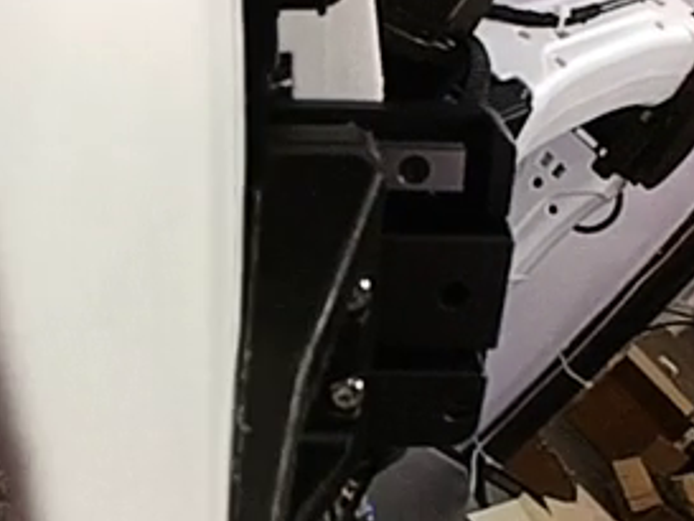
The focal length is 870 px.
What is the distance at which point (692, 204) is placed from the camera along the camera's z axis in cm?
77.6

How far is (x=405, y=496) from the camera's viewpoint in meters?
0.761

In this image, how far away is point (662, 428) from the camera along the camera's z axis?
3586 millimetres

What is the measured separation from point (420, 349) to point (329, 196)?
0.053 m

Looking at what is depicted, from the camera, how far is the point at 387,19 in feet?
0.733

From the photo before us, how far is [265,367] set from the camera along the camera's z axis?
11.8cm

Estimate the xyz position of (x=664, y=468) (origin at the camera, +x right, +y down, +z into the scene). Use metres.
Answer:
(1.370, 0.857, 3.492)

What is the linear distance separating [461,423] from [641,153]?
0.347 m

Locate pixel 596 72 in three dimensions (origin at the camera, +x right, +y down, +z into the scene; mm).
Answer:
(110, -82, 368)

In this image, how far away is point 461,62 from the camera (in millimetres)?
254

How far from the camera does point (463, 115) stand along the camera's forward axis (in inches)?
6.69

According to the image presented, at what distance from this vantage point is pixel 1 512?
1.483 feet

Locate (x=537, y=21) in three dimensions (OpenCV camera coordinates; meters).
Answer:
(0.085, -0.104, 0.368)

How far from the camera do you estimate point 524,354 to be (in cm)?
84.1
